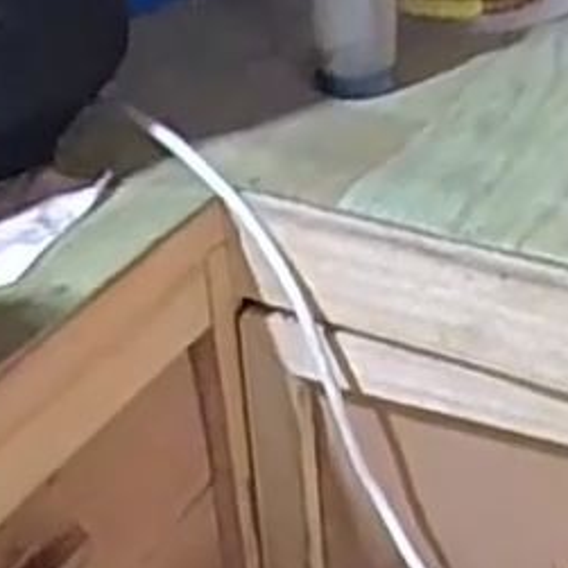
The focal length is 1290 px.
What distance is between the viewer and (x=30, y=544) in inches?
29.63

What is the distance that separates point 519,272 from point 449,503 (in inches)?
8.62

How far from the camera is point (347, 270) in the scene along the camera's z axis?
0.818 m

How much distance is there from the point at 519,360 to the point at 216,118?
0.322m

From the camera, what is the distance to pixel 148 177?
33.38 inches

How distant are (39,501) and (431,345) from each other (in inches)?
10.15

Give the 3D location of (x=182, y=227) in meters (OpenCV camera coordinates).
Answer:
(-0.063, -0.034, 0.816)

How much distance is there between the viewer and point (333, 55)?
0.911m

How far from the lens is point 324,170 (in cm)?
84.6

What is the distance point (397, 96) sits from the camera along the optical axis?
0.928 metres

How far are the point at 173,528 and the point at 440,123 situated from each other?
1.143 ft

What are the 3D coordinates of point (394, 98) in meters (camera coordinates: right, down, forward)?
(0.078, -0.128, 0.924)

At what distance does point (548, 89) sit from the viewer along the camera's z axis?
3.047 ft

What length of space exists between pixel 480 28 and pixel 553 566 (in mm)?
405

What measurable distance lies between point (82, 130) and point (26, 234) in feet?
0.452

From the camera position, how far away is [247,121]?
98.6 cm

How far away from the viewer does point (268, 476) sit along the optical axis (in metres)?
0.942

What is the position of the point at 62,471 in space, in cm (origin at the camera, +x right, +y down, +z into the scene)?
(-13.3, 11.3, 76.8)
